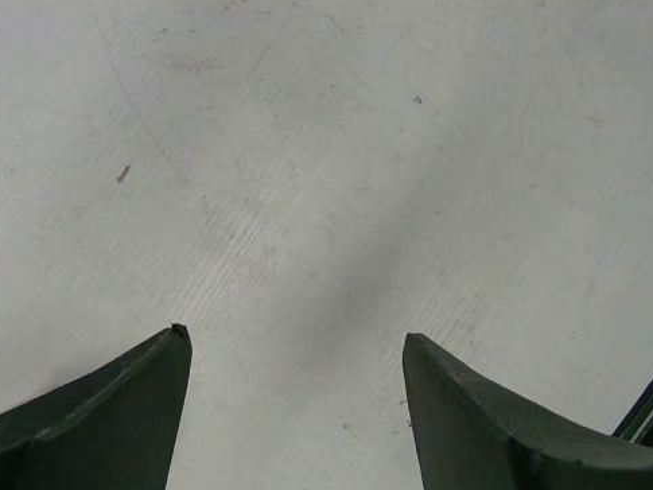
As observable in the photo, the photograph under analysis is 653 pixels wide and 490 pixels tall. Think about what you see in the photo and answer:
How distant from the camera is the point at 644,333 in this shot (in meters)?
0.33

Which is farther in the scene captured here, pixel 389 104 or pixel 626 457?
pixel 389 104

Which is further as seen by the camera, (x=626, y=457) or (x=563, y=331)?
(x=563, y=331)

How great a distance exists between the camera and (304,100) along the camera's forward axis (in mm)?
326

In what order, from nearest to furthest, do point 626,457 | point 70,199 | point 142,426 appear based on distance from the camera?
point 626,457 < point 142,426 < point 70,199

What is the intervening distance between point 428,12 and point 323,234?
0.482 feet

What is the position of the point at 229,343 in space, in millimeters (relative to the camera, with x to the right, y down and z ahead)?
(-60, 62, 324)

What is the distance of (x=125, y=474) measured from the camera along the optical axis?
0.325 ft

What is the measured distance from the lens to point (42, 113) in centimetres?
32.2

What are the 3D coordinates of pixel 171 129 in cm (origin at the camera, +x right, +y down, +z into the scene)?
(-9.4, -6.9, 32.4)

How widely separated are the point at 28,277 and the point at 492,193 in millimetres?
290

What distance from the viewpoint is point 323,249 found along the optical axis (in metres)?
0.33

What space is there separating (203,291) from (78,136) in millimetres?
121

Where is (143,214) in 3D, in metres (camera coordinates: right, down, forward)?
(-0.112, -0.018, 0.323)

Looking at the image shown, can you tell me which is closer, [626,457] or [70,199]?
[626,457]

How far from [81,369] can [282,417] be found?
0.13 m

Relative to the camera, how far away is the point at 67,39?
1.058ft

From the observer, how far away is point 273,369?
32.4cm

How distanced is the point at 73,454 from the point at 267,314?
24.7 cm

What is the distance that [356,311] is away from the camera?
0.33 m

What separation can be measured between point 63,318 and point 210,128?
149mm

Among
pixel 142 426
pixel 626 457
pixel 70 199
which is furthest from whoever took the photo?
pixel 70 199

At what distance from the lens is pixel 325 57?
1.069ft
